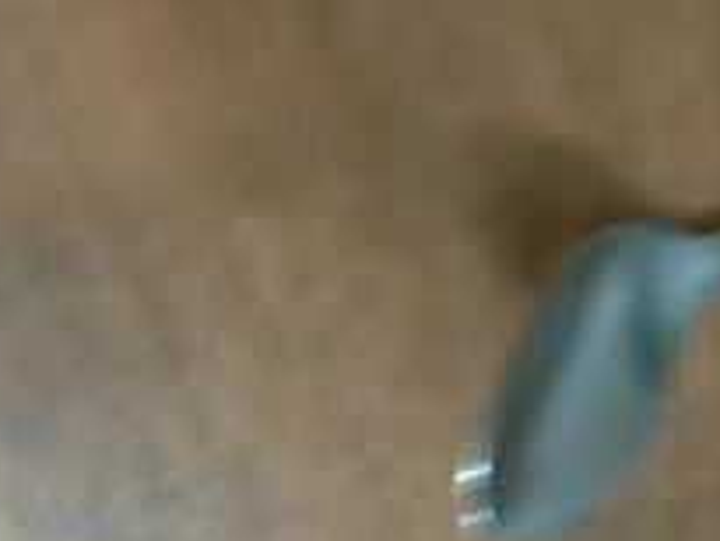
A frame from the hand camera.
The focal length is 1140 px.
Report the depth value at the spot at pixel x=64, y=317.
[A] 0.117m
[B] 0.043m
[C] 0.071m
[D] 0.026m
[A]

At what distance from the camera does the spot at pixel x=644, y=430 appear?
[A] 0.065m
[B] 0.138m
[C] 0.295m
[B]

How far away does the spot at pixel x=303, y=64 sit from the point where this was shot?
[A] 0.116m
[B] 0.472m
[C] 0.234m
[A]

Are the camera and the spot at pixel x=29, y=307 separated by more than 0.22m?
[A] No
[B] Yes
[A]

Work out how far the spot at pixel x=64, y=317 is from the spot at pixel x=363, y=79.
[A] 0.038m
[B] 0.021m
[A]

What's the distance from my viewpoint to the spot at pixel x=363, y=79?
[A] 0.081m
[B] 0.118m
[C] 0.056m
[B]

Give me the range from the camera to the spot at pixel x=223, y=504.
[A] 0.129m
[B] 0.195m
[A]

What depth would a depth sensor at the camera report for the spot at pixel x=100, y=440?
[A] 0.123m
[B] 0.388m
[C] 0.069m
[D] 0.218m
[A]

